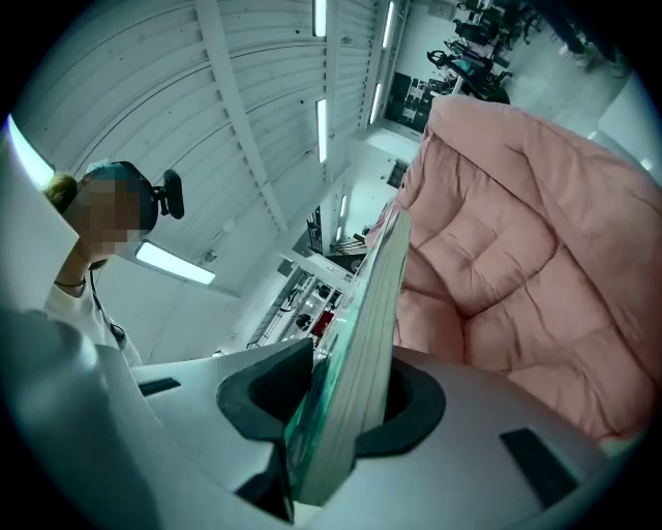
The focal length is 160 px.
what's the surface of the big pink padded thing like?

puffy and quilted

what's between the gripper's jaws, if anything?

a book

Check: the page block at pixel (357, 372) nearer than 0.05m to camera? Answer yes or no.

No.

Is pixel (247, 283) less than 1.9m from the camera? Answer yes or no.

No.

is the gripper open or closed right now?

it's partly closed, with a gap still between the jaws.

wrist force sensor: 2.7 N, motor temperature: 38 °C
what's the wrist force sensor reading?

2.7 N

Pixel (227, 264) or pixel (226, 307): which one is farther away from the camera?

pixel (226, 307)

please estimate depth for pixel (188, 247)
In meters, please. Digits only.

1.49

